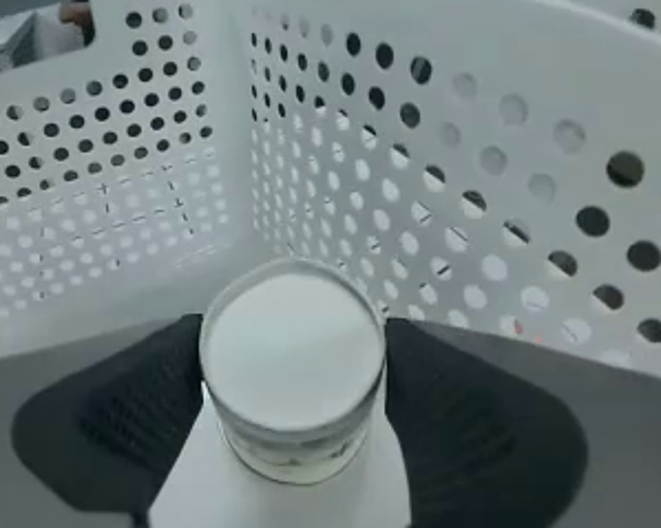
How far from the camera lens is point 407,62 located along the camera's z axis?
3.76 inches

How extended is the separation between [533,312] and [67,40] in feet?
8.552

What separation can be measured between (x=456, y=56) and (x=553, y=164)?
0.137 ft

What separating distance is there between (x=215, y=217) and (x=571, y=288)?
22.2cm

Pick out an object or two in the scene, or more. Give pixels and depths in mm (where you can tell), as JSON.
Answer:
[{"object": "cup", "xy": [292, 363]}, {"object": "basket wall", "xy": [578, 204], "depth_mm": 81}]

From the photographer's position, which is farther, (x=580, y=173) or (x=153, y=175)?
(x=153, y=175)

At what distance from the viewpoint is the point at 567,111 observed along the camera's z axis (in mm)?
70

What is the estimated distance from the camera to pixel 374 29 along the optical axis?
97 millimetres

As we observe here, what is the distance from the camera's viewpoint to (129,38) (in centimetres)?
13.2

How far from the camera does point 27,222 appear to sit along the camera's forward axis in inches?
6.27

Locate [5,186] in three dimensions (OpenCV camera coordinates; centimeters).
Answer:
(-18.7, -3.2, 13.8)

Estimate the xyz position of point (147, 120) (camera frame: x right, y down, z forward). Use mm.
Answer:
(-111, -82, 168)

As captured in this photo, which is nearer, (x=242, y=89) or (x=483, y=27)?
(x=483, y=27)

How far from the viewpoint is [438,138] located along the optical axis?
10.4cm

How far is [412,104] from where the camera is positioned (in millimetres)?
110

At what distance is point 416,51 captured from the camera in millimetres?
91

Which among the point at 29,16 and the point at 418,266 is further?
the point at 29,16

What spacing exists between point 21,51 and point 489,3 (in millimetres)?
2464
